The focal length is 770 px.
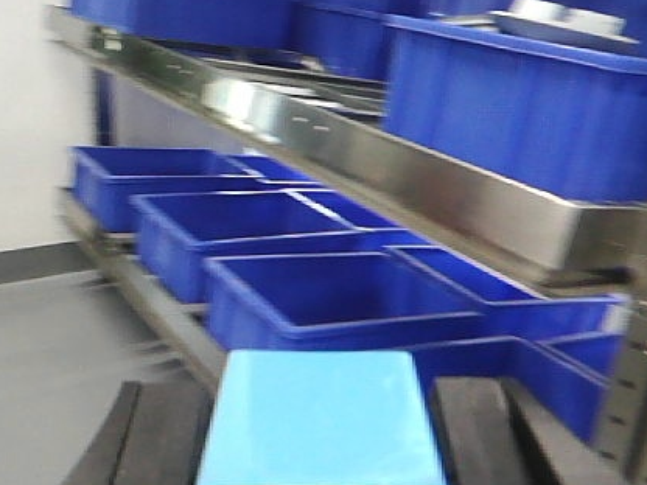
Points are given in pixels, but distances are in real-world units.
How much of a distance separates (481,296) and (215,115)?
78.2cm

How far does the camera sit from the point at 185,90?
4.768 feet

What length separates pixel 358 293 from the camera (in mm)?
1729

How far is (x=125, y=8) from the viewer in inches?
65.90

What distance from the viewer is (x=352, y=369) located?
4.64 inches

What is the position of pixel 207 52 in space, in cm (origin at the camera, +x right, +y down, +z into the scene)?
(-27.0, -44.6, 179.3)

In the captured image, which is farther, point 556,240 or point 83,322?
point 83,322

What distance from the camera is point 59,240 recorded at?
2.38 m

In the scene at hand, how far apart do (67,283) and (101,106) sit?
717 mm

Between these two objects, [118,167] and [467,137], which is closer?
[467,137]

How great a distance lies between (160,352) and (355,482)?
222.6cm

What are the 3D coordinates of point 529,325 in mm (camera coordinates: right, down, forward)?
(426, 172, 1604)

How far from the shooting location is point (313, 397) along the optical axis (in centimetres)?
11.0

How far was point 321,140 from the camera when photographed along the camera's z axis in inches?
44.03

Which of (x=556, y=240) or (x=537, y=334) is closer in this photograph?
(x=556, y=240)

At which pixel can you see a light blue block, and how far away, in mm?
(319, 478), 93 mm

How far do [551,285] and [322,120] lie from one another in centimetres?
43.3

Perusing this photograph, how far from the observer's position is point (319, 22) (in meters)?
1.84
